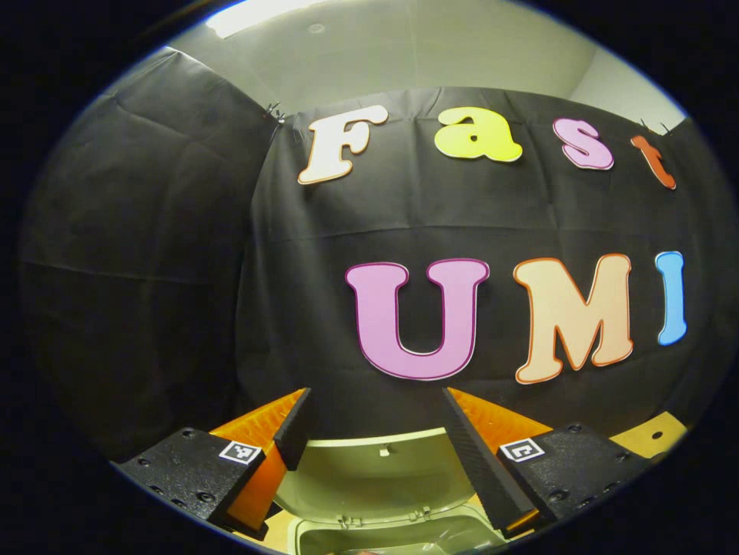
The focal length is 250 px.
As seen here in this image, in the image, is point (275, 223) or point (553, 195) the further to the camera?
point (275, 223)

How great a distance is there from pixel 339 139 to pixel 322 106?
0.831 ft

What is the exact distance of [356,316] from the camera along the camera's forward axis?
1.748 ft

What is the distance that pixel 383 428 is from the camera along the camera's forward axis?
48.5 cm

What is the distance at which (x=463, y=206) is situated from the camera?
490 millimetres

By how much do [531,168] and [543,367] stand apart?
52.0 cm

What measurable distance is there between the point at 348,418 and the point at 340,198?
2.048 feet

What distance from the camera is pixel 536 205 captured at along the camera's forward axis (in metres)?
0.436

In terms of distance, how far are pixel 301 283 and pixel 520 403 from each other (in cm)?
60.1

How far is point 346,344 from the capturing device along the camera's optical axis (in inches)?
20.97

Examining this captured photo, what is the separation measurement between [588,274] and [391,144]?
1.974 feet

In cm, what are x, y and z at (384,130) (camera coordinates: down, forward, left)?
(-46.9, 57.8, -3.7)

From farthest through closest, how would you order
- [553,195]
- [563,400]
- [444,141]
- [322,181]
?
[322,181], [444,141], [553,195], [563,400]

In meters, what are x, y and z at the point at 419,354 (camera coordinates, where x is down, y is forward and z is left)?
(0.179, 0.476, -0.103)

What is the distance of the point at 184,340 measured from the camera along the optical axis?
408 millimetres

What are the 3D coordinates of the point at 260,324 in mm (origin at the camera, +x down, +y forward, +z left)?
(142, 602, 292)

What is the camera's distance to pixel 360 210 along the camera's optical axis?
56.2 centimetres

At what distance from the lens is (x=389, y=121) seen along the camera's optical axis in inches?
22.82

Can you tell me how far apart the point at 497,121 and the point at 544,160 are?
0.609 feet

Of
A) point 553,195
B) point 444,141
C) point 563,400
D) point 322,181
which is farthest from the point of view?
point 322,181

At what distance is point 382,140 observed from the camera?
22.62 inches

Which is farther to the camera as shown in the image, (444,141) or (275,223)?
(275,223)

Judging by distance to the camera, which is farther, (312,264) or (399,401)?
(312,264)
